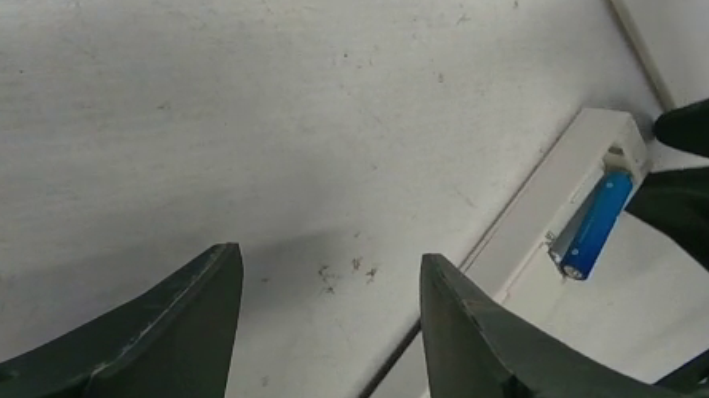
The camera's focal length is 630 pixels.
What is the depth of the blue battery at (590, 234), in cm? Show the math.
Actual span ~ 4.3 cm
Opposite edges: (570, 275), (622, 171)
Span in pixels = sqrt((622 - 570)**2 + (275 - 171)**2) = 116 px
Distance from the camera = focal length * actual span / span in pixels = 630 * 4.3 / 116 = 23.4 cm
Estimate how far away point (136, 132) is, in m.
0.15
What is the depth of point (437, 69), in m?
0.20
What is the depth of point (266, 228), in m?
0.17
